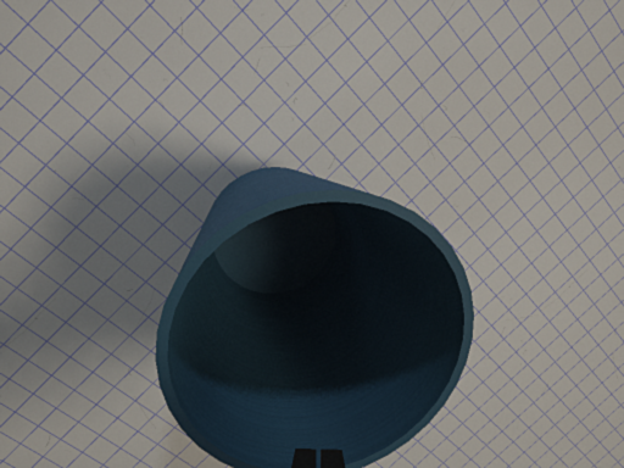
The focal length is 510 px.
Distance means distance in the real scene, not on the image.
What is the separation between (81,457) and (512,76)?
0.277 metres

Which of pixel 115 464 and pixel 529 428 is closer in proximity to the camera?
pixel 115 464

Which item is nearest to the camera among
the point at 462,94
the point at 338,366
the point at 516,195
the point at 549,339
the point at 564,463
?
the point at 338,366

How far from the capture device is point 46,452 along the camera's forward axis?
0.815ft

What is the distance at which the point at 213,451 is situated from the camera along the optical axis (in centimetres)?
14.4

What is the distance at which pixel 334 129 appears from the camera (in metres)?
0.228

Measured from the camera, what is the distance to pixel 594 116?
252 mm

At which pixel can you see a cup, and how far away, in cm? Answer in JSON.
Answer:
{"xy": [311, 323], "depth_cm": 21.8}

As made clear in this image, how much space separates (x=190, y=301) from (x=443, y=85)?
0.485 ft

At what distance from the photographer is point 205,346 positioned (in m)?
0.174

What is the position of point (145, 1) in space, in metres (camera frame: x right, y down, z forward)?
(-0.064, -0.090, 0.198)

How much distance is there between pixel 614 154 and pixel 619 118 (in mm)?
18

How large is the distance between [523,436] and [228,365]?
0.711 ft

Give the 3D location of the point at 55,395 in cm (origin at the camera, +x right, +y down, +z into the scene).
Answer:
(-12.0, 7.6, 24.0)

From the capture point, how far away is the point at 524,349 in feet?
0.947

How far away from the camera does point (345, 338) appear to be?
0.202m

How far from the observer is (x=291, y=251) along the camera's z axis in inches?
9.36

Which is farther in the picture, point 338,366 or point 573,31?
point 573,31
